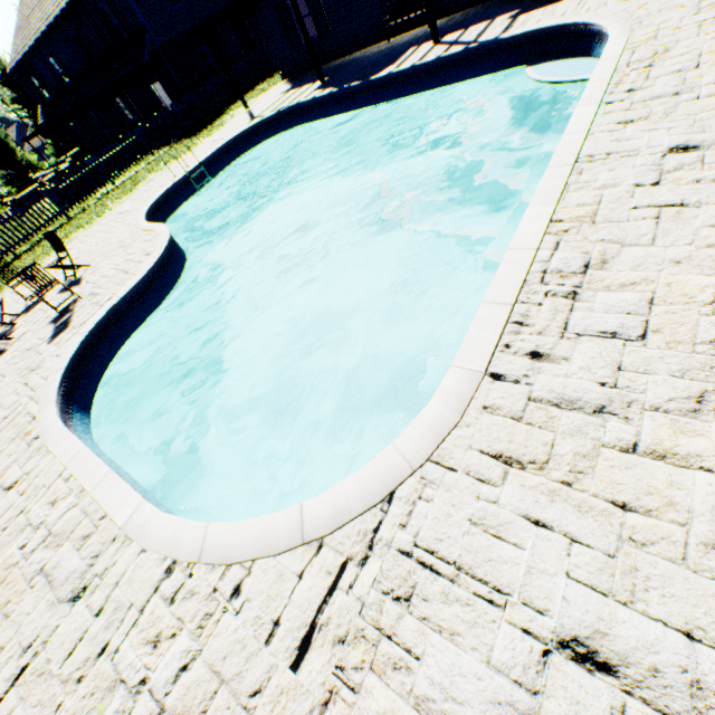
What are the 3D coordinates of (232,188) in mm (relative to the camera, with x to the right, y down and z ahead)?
(-4973, -6758, 14273)

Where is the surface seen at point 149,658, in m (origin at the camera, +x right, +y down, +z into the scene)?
(-1.54, 2.23, 2.64)

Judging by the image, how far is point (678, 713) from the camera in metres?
1.62

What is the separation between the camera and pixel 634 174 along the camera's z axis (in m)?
4.01

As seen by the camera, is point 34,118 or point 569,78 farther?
point 34,118

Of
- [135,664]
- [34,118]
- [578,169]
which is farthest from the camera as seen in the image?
[34,118]

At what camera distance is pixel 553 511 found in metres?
2.29

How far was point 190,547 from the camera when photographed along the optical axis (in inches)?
120

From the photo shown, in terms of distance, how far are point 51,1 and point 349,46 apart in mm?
22067

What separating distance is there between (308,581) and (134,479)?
3.40 m

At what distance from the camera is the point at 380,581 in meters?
2.40

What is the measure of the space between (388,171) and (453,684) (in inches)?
535

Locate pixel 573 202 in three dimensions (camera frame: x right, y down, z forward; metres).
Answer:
(2.47, -1.77, 4.09)

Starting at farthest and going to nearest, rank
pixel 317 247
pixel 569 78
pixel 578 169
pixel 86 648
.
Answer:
pixel 317 247 → pixel 569 78 → pixel 578 169 → pixel 86 648

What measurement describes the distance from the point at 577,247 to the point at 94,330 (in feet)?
26.7

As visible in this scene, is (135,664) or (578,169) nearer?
(135,664)

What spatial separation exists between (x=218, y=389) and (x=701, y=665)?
8.38m

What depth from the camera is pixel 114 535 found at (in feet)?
11.5

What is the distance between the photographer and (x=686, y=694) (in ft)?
5.41

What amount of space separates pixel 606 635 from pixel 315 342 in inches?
275

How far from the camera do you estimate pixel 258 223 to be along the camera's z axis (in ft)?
46.2

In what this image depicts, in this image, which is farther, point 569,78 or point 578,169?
point 569,78

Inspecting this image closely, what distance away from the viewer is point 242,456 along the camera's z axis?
687 cm
